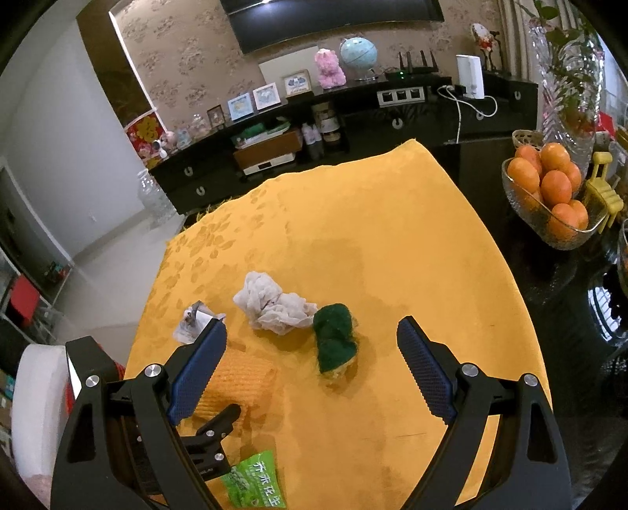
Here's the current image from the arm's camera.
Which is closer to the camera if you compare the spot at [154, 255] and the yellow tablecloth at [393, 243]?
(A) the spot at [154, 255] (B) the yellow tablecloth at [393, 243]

(B) the yellow tablecloth at [393, 243]

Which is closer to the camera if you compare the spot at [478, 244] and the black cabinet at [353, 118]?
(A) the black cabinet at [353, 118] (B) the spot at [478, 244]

(B) the spot at [478, 244]

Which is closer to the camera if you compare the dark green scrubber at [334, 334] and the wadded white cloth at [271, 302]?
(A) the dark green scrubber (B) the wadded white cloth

(A) the dark green scrubber

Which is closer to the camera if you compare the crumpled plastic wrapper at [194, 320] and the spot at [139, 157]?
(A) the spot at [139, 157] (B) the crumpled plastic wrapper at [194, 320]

(B) the crumpled plastic wrapper at [194, 320]

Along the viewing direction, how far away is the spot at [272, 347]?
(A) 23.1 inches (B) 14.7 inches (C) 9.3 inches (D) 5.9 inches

(C) 9.3 inches

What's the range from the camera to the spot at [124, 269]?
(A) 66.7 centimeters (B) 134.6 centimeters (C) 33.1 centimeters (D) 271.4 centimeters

(B) 134.6 centimeters

